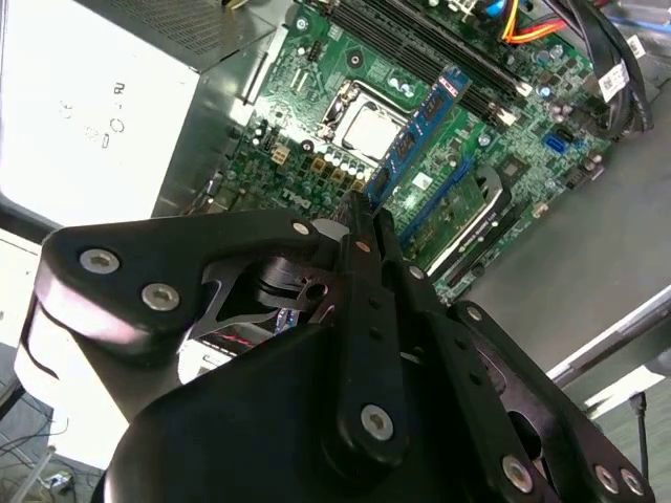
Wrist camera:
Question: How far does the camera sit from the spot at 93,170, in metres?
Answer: 0.200 m.

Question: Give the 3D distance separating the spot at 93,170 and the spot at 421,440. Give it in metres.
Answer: Roughly 0.197 m.

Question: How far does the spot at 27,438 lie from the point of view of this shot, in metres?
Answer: It's 2.183 m away.

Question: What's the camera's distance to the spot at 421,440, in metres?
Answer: Looks like 0.075 m.

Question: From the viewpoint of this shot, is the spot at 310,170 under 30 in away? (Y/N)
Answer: Y

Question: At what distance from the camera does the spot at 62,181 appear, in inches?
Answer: Somewhere near 8.1 in.

